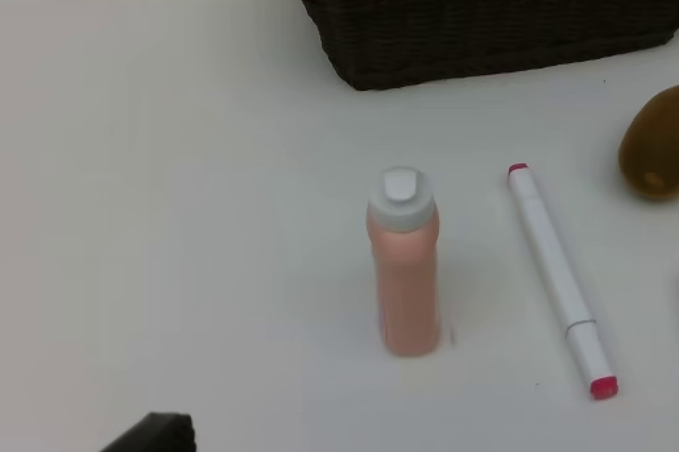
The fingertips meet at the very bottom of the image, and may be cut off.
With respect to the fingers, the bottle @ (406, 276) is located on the left.
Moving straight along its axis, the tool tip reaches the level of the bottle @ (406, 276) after 23.5 centimetres.
